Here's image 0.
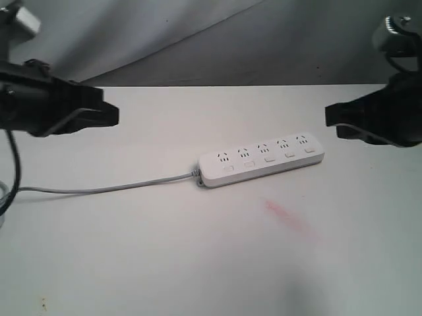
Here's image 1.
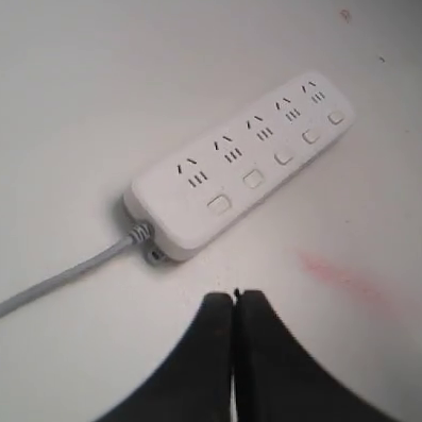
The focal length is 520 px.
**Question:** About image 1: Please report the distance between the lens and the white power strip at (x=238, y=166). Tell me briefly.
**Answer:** Around 16.8 inches.

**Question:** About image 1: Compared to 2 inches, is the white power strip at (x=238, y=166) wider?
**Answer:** yes

